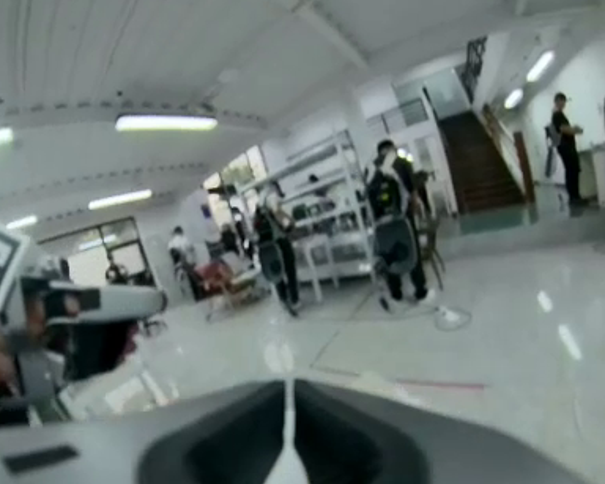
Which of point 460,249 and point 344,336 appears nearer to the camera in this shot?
point 344,336

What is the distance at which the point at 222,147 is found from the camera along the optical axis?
14.796 ft

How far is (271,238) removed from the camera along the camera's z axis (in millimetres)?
2613

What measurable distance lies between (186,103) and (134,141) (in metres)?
1.039

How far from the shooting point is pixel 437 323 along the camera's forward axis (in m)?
1.673

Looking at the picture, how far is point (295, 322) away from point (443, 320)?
1.526m

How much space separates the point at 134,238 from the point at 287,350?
15.262ft

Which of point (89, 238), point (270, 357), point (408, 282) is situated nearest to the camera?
point (270, 357)

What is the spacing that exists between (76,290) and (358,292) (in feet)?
9.609

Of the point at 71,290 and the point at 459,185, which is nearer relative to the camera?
the point at 71,290

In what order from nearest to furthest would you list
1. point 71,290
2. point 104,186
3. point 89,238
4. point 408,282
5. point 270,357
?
point 71,290, point 270,357, point 408,282, point 104,186, point 89,238

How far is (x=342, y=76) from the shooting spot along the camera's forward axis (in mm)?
3053

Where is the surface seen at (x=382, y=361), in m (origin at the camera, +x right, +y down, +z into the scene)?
(0.559, 0.817, 1.466)

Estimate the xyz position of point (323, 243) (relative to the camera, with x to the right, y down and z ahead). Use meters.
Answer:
(0.292, 0.019, 3.217)

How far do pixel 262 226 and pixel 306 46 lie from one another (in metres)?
2.152

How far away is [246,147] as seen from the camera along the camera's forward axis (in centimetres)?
429.5

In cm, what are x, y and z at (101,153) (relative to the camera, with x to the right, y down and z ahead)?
(-289.0, -136.0, 271.6)

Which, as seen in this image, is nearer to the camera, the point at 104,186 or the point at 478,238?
the point at 478,238

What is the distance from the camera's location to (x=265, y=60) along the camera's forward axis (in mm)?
2400

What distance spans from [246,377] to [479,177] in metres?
5.423

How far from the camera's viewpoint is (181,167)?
457.6 centimetres

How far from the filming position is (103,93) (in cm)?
175.3

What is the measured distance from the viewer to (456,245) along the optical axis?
292.1cm
